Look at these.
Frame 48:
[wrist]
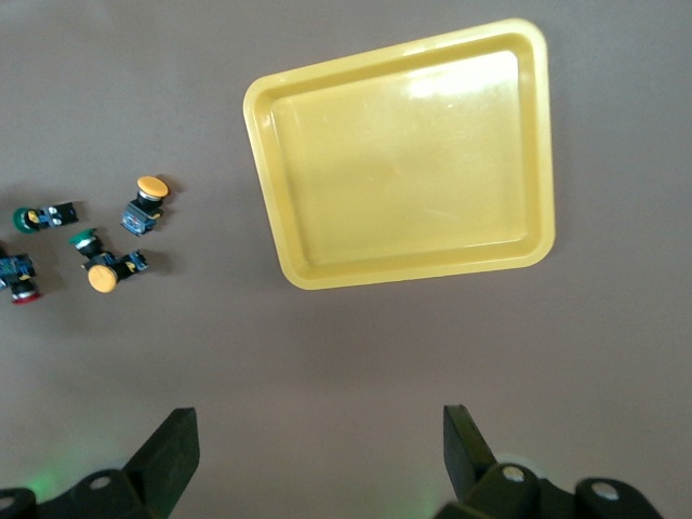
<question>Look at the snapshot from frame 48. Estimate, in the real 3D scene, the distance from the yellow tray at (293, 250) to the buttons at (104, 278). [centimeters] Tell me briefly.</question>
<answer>That's roughly 25.4 cm.</answer>
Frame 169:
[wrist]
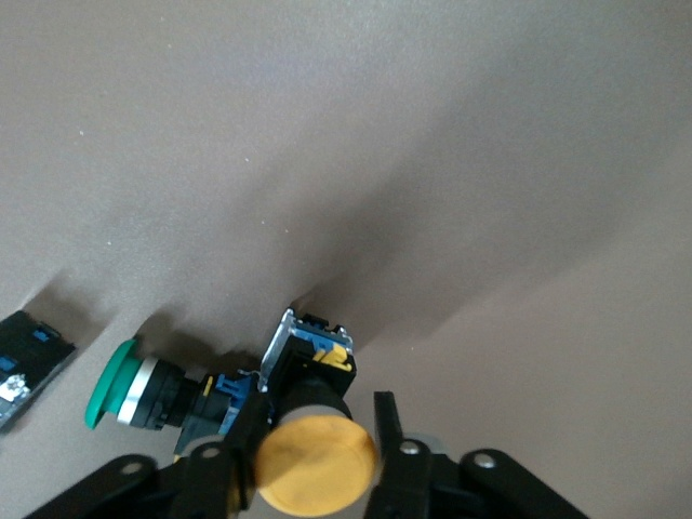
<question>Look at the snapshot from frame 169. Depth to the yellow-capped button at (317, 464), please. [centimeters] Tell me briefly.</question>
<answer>11.8 cm, roughly.</answer>
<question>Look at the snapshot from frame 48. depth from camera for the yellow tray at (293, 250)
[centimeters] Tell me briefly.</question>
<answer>Roughly 54.9 cm.</answer>
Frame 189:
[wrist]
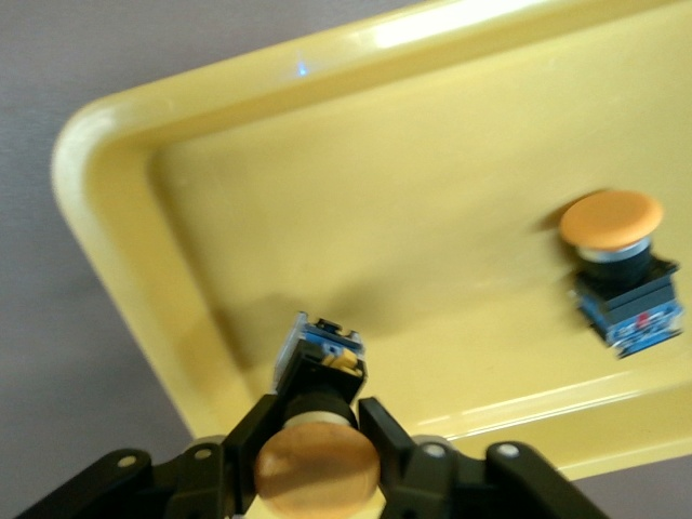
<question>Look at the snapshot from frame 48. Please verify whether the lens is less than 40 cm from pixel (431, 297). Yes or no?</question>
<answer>no</answer>
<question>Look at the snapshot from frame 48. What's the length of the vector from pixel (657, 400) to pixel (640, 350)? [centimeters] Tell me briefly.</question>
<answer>Straight line: 7.8 cm.</answer>
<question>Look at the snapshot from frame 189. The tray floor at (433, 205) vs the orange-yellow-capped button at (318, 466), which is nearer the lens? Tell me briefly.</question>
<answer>The orange-yellow-capped button is nearer the lens.</answer>
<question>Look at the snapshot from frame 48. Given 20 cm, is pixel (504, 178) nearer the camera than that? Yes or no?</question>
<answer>no</answer>
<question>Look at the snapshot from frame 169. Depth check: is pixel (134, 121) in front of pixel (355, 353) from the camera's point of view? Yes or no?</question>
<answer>yes</answer>
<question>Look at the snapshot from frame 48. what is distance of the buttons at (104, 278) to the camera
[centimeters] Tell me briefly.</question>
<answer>Estimated at 55.1 cm.</answer>
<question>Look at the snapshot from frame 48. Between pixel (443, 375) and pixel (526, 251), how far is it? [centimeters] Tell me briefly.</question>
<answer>~21.1 cm</answer>
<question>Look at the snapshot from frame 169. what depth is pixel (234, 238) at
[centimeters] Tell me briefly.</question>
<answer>Close to 17.8 cm.</answer>
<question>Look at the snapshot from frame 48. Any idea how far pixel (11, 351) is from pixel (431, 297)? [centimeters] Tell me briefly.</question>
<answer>Approximately 74.3 cm.</answer>
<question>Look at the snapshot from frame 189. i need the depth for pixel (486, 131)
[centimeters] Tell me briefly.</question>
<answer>18.8 cm from the camera.</answer>
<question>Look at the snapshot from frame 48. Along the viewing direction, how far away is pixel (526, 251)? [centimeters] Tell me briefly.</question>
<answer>48.8 cm from the camera.</answer>
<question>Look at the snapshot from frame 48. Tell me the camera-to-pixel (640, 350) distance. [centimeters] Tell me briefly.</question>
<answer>Around 51.9 cm.</answer>
